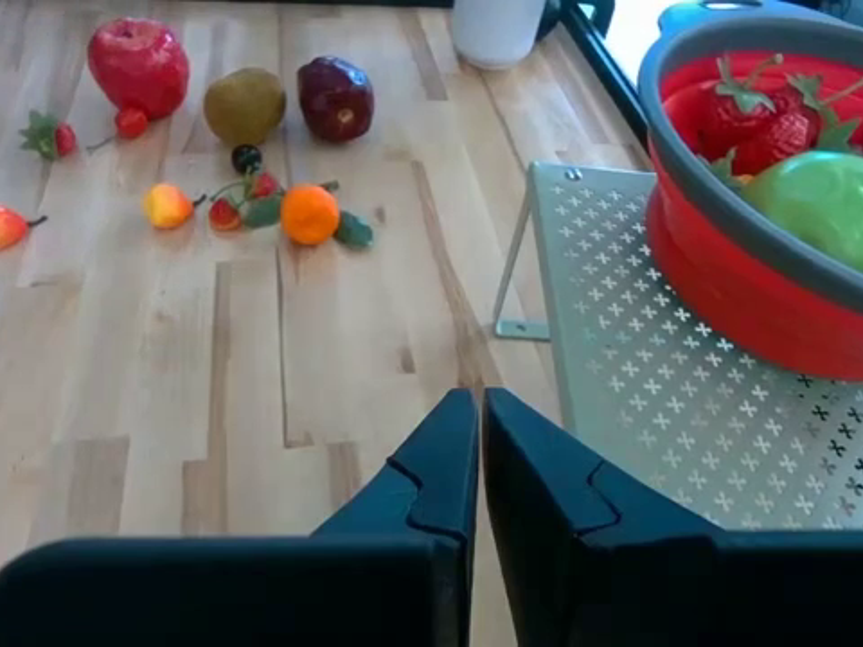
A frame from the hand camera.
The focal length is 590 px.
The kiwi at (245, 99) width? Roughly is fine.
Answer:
7 centimetres
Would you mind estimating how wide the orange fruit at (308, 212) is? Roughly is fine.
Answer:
4 centimetres
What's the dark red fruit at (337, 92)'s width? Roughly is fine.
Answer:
6 centimetres
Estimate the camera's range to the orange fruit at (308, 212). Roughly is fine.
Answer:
43 centimetres
